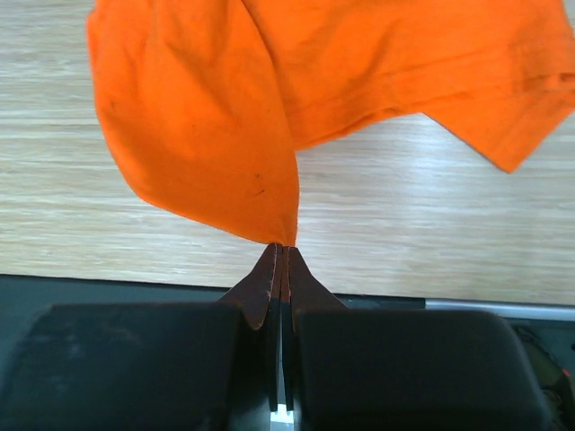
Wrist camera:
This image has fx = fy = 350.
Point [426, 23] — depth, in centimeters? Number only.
21.8

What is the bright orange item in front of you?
It is a piece of orange fabric, possibly a shirt.

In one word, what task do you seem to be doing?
Folding

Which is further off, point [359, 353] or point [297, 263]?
point [297, 263]

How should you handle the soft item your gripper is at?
Pinch its edge and lift gently.

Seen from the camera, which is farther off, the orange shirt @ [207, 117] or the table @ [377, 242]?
table

